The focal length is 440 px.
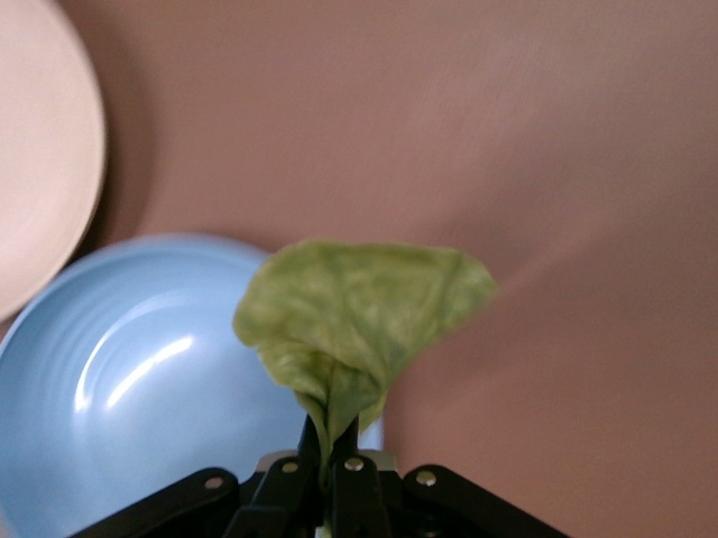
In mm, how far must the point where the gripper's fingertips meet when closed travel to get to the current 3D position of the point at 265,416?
80

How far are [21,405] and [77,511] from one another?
64mm

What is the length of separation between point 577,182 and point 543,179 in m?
0.018

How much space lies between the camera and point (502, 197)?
0.757 ft

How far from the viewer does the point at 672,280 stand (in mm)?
231

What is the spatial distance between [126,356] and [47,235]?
76 mm

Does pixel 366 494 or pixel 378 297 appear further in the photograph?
pixel 378 297

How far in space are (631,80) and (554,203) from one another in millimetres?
76

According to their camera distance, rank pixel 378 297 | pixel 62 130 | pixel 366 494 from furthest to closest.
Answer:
1. pixel 62 130
2. pixel 378 297
3. pixel 366 494

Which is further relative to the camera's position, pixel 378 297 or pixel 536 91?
pixel 536 91

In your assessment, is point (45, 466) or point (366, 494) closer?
point (366, 494)

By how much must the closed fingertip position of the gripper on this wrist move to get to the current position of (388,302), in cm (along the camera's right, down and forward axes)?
(2.2, -4.7, 0.8)

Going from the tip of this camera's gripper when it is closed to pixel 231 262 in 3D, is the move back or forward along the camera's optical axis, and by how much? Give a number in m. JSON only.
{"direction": "forward", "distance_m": 0.047}

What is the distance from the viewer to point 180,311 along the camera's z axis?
0.226 metres

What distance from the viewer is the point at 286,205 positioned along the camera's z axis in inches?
9.16

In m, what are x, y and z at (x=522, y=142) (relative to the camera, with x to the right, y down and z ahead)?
(0.085, -0.068, 0.229)

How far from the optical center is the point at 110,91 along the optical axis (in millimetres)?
232

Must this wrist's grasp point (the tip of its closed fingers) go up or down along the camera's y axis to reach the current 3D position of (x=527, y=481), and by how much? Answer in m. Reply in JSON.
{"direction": "down", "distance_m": 0.056}

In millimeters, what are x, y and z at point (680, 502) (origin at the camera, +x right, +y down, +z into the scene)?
(175, 127, 236)

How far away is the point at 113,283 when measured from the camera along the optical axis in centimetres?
22.0

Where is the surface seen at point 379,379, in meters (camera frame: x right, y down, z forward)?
(0.006, 0.038, 0.152)

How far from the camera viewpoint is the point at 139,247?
0.211m

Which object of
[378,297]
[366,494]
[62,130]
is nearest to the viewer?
[366,494]

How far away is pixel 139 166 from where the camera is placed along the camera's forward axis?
23.3 centimetres

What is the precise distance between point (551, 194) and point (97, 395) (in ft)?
0.879

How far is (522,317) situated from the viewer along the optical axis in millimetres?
233

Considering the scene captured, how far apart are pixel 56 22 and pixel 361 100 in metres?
0.159
